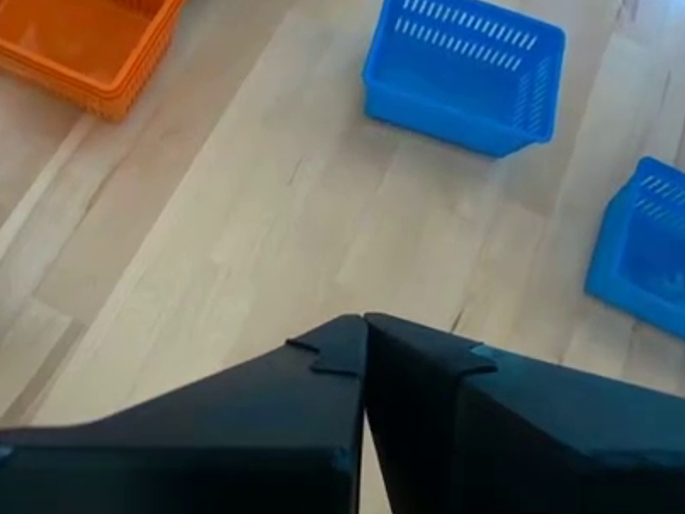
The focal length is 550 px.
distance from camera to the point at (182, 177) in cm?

42.6 cm

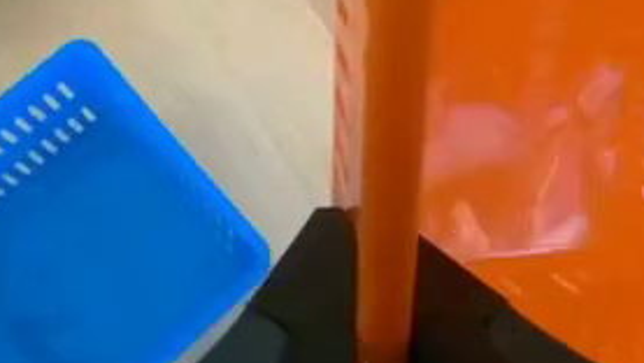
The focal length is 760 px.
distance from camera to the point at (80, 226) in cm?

31.6 cm

